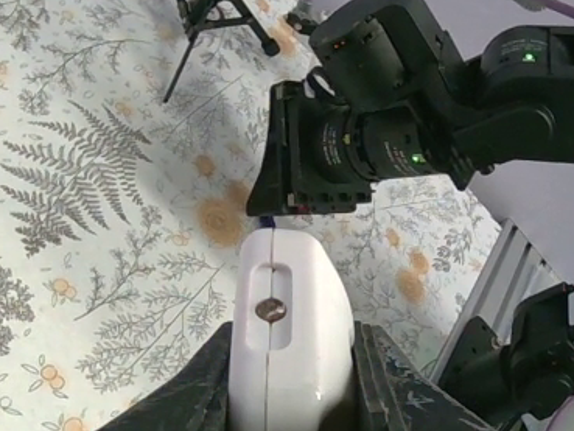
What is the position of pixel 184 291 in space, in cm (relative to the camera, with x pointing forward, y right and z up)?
(50.1, -7.6, -5.7)

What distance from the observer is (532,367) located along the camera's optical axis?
0.527 meters

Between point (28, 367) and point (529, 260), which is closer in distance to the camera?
point (28, 367)

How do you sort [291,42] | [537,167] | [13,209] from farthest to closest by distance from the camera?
[537,167] → [291,42] → [13,209]

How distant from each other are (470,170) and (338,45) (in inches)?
4.46

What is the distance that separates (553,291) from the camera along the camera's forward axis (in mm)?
552

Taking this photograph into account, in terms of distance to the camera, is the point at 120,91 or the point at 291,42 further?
the point at 291,42

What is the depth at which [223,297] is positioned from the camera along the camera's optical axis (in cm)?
51.9

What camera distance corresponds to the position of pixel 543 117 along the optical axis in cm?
37.4

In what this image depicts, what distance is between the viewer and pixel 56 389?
1.332 feet

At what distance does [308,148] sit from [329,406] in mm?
400

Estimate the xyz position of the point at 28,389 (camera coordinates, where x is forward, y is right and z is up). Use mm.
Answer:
(396, -153, -103)

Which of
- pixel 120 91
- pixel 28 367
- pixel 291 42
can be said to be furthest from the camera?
pixel 291 42

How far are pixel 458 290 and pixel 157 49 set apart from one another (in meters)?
0.394

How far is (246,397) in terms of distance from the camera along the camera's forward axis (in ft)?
0.329

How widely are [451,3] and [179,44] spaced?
1.091 feet

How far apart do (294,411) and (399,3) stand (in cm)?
32.6

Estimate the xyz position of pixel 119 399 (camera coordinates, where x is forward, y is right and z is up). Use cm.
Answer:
(42.6, -10.7, -11.8)

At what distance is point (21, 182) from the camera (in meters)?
0.467

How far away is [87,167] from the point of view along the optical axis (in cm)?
50.7

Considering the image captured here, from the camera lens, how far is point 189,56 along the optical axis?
645 millimetres

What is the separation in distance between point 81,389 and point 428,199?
1.566 ft
